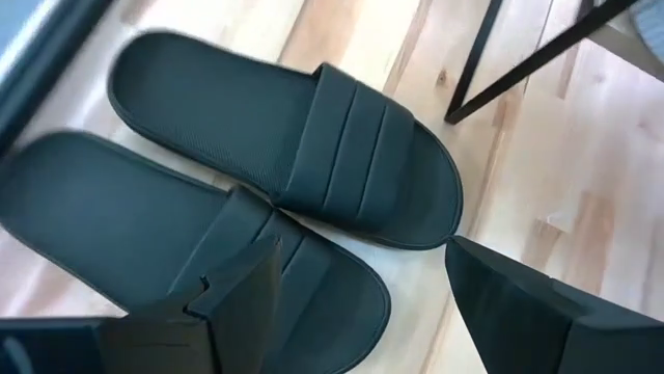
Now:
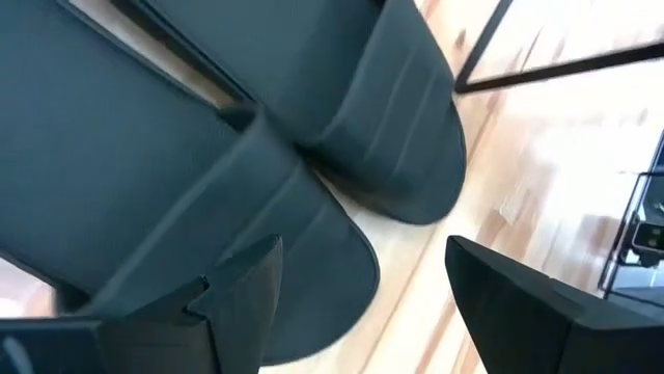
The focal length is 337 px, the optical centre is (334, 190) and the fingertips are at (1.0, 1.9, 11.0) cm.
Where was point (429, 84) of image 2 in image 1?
[381, 130]
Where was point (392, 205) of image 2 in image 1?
[385, 235]
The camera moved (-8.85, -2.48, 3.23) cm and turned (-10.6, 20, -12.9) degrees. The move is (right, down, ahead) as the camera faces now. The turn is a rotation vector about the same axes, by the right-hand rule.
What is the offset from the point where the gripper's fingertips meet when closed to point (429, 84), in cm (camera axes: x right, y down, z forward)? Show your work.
In image 1: (381, 130)
Lens distortion: small
Corrected for the turn = (381, 130) rotated by (10.6, -20, 12.9) degrees = (283, 61)
Disparity in x = 283 - 429 = -146 px
Pixels from centre = 283 - 334 = -51 px
Depth = (focal length * move right - pixels from centre * move ahead) / disparity = (337 * (-8.85) - (-51) * 3.23) / (-146) = (-2982.45 - (-164.73)) / (-146) = -2817.72 / (-146) = 19.3 cm
Right of the camera = (x - centre x) * depth / focal length = (429 - 334) * 19.3 / 337 = 5.4 cm
Down from the camera = (y - centre y) * depth / focal length = (84 - 190) * 19.3 / 337 = -6.1 cm
Offset = (right, down, depth) - fingertips = (5.4, -6.1, 19.3) - (1.0, 1.9, 11.0) = (4.4, -8.0, 8.3) cm
Would closing now pinch that exact spot? no
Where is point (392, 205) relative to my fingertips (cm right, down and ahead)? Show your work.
In image 1: (385, 235)
Lens distortion: small
Corrected for the turn = (385, 235) rotated by (10.6, -20, 12.9) degrees = (262, 169)
Disparity in x = 262 - 392 = -130 px
Pixels from centre = 262 - 334 = -72 px
Depth = (focal length * move right - pixels from centre * move ahead) / disparity = (337 * (-8.85) - (-72) * 3.23) / (-130) = (-2982.45 - (-232.56)) / (-130) = -2749.89 / (-130) = 21.2 cm
Right of the camera = (x - centre x) * depth / focal length = (392 - 334) * 21.2 / 337 = 3.6 cm
Down from the camera = (y - centre y) * depth / focal length = (205 - 190) * 21.2 / 337 = 0.9 cm
Offset = (right, down, depth) - fingertips = (3.6, 0.9, 21.2) - (1.0, 1.9, 11.0) = (2.6, -1.0, 10.2) cm
Would closing now pinch that exact spot? no
